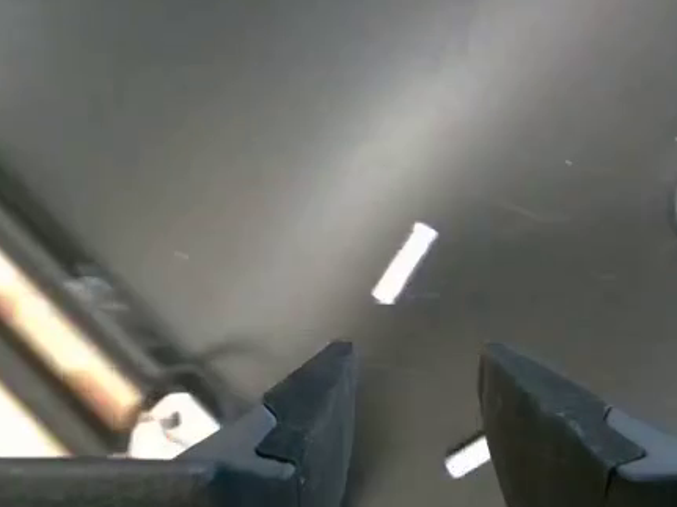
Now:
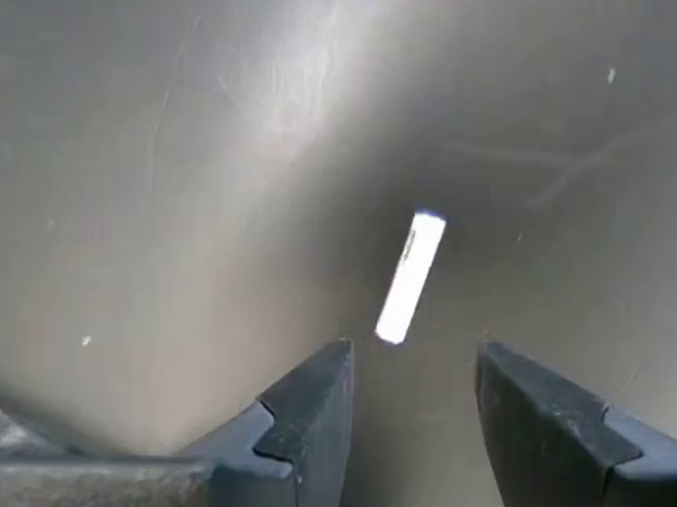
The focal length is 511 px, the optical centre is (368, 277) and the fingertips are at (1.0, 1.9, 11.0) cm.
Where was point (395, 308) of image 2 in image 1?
[392, 280]
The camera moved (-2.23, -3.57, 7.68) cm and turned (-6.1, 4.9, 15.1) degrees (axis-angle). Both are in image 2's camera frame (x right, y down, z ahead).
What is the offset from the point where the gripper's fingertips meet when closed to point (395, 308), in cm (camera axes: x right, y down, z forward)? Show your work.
Same point in image 1: (392, 280)
Lens distortion: small
Corrected for the turn = (392, 280) rotated by (6.1, -4.9, -15.1) degrees = (342, 225)
Disparity in y = 225 - 308 = -83 px
Pixels from centre = 225 - 277 = -52 px
Depth = (focal length * move down - pixels from centre * move ahead) / disparity = (511 * (-3.57) - (-52) * 7.68) / (-83) = (-1824.27 - (-399.36)) / (-83) = -1424.91 / (-83) = 17.2 cm
Right of the camera = (x - centre x) * depth / focal length = (395 - 368) * 17.2 / 511 = 0.9 cm
Down from the camera = (y - centre y) * depth / focal length = (308 - 277) * 17.2 / 511 = 1.0 cm
Offset = (right, down, depth) - fingertips = (0.9, 1.0, 17.2) - (1.0, 1.9, 11.0) = (-0.1, -0.9, 6.2) cm
If I closed now, would that point be between the fingertips? no
